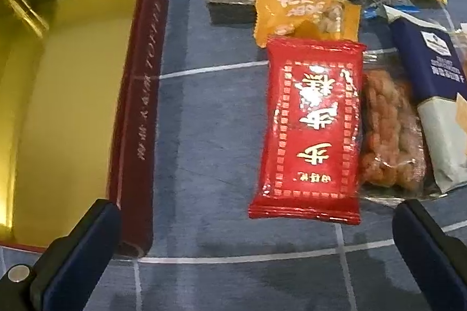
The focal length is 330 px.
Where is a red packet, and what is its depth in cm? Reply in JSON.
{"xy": [307, 175], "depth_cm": 17.3}
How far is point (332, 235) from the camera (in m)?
0.172
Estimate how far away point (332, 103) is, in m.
0.182
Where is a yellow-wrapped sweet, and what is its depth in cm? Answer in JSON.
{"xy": [289, 8], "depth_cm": 21.8}
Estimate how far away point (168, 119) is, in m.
0.211
